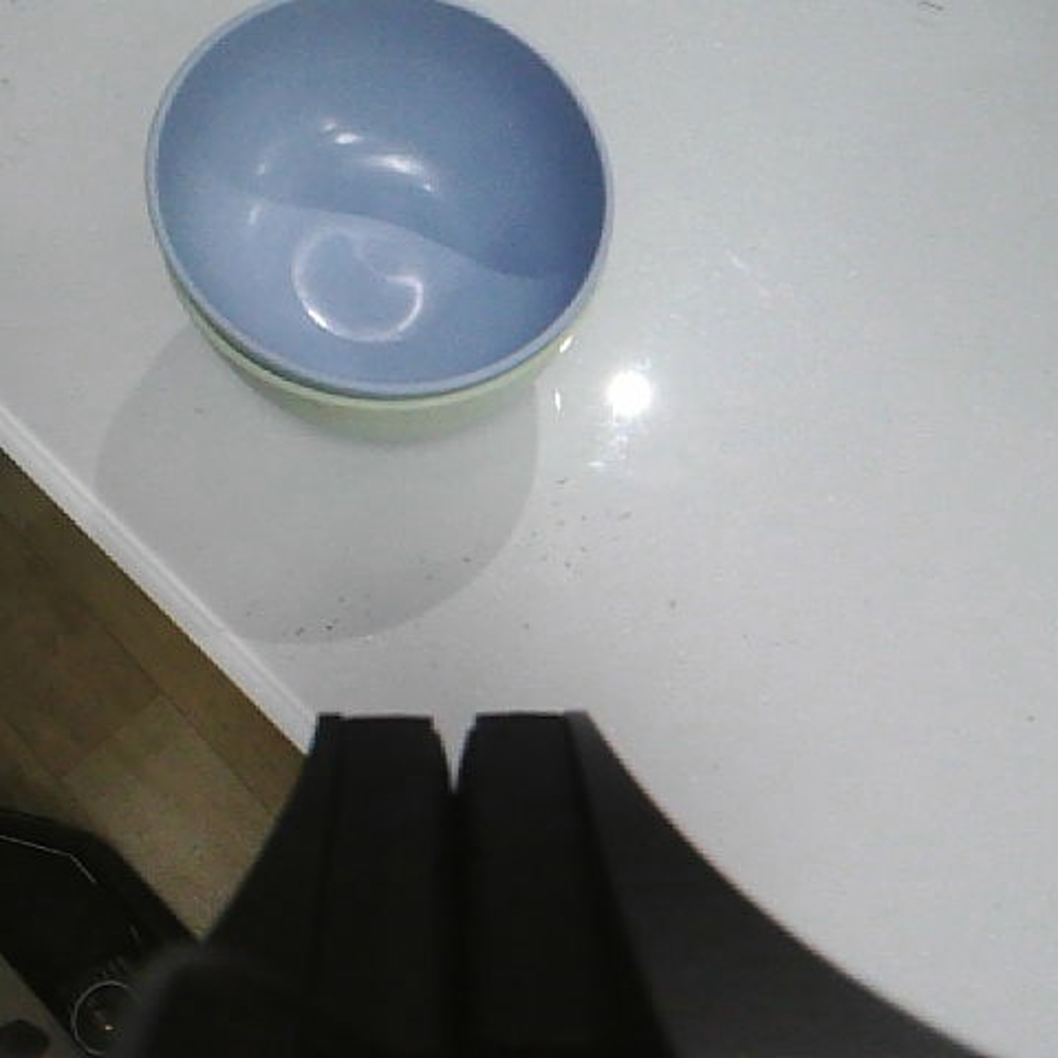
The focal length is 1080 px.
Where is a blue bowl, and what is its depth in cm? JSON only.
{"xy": [380, 197], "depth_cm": 37.9}
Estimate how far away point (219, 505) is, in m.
0.354
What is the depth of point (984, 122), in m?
0.444
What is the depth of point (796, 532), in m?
0.360
